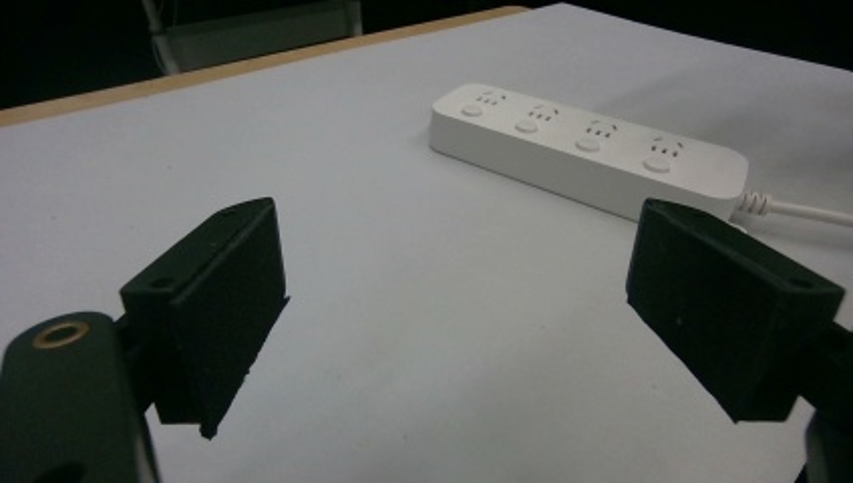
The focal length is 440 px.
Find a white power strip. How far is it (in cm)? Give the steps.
Location: (608, 162)
Edge pixels: (434, 118), (737, 199)
Apparent span = √((737 - 434)² + (199 - 118)²) = 314 px
Real span ≈ 19.4 cm
Distance from the camera = focal length · real span / apparent span = 440 · 19.4 / 314 = 27.2 cm
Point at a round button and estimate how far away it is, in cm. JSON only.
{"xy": [656, 166], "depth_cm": 25.9}
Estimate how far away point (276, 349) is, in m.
0.199
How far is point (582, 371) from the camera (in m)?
0.191
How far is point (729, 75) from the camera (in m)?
0.467
